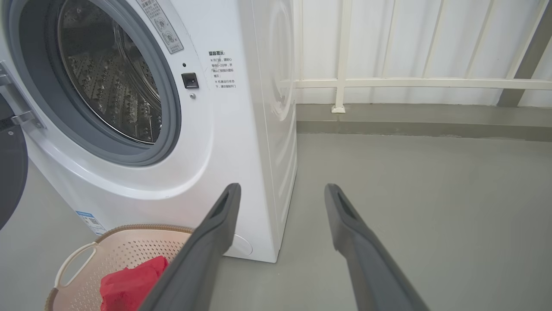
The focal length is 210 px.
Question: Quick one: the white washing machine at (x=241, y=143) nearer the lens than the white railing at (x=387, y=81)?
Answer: yes

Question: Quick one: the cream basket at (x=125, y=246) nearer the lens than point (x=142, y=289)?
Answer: no

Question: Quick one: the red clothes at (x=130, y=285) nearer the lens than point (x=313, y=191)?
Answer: yes

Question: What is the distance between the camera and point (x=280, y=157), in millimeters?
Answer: approx. 458 mm

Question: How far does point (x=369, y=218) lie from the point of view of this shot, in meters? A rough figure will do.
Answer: approx. 0.58 m

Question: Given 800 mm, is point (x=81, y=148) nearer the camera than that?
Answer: yes

